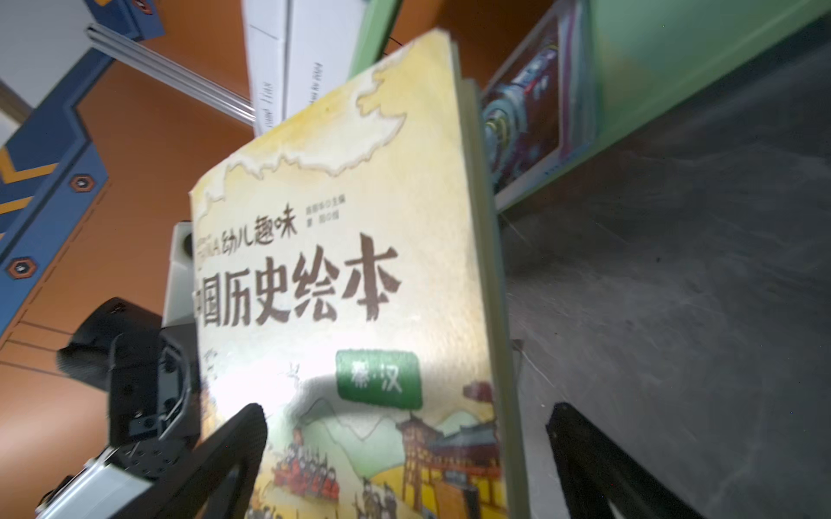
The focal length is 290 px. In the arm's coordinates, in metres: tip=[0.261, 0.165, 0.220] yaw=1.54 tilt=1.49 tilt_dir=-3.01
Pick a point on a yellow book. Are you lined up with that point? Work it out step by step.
Yellow book: pixel (350, 294)
Going straight down, the gripper lands at: (408, 419)
Gap right in the image ≈ 0.023 m, after correcting for the viewing angle (in raw pixels, the point is left of the landing spot)
Gap up in the image ≈ 0.019 m
Image right, in the arm's axes = (cos(yaw), sin(yaw)) = (cos(1.54), sin(1.54)) = (0.031, 1.000)
Image up, in the arm's axes = (-sin(yaw), cos(yaw)) = (-1.000, 0.031)
Move = gap right * image right + gap up * image up = 0.023 * (0.031, 1.000) + 0.019 * (-1.000, 0.031) = (-0.018, 0.024) m
Goal = tip + move = (0.261, 0.165) + (-0.018, 0.024) = (0.243, 0.189) m
Distance to move = sqrt((-0.018)^2 + 0.024^2) = 0.030 m
Lined up (within 0.02 m)? 0.030 >= 0.02, so no
